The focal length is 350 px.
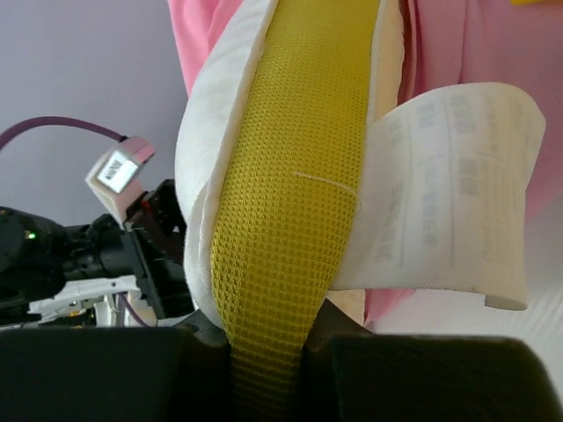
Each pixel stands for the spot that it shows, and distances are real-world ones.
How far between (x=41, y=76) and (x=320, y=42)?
0.685m

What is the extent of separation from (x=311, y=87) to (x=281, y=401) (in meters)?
0.075

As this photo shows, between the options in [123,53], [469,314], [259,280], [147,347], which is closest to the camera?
[147,347]

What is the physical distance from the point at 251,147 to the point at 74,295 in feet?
1.845

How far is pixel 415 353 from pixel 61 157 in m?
0.793

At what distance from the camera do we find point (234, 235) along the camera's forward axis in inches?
2.99

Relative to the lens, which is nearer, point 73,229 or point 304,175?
point 304,175

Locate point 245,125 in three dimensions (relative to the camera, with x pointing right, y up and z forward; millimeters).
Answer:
(-9, 23, 89)

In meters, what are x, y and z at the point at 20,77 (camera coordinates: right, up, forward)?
(-0.445, 0.232, 0.581)

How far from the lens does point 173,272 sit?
0.320 meters

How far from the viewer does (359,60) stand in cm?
9.9

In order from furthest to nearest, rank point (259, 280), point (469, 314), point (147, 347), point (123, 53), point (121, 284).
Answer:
point (123, 53), point (121, 284), point (469, 314), point (259, 280), point (147, 347)

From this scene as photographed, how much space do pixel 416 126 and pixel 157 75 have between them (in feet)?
2.330

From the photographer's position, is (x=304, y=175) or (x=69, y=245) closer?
(x=304, y=175)

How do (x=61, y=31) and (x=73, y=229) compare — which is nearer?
(x=73, y=229)

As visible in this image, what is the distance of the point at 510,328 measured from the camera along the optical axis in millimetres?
254

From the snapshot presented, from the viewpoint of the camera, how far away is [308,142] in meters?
0.085

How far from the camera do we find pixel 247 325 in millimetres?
69

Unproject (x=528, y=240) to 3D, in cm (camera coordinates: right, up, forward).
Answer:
(17.5, -1.9, 24.1)

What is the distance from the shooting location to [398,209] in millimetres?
90

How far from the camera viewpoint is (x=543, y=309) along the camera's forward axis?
0.779 feet

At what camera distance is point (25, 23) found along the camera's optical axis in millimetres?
552

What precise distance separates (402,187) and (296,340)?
50mm
